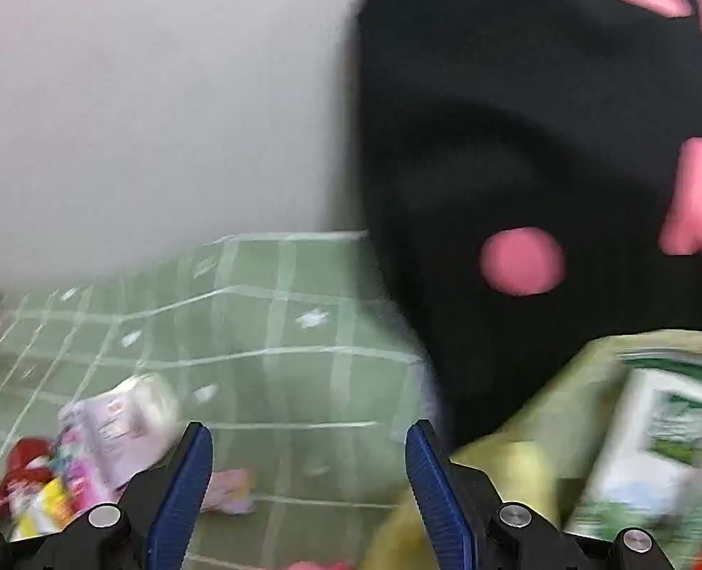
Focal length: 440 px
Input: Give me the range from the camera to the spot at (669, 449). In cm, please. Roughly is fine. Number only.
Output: 13
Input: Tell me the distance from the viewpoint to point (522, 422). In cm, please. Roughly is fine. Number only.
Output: 17
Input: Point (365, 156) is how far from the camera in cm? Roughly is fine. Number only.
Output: 26
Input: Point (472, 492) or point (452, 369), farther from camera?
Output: point (452, 369)
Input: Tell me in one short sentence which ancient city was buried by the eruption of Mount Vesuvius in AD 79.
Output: Pompeii was buried by the eruption of Mount Vesuvius in AD 79.
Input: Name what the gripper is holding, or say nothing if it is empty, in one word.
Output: Nothing
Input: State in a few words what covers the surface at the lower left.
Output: A green cloth with white lines
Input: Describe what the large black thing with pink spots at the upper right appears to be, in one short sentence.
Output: It appears to be a piece of black fabric with pink spots.
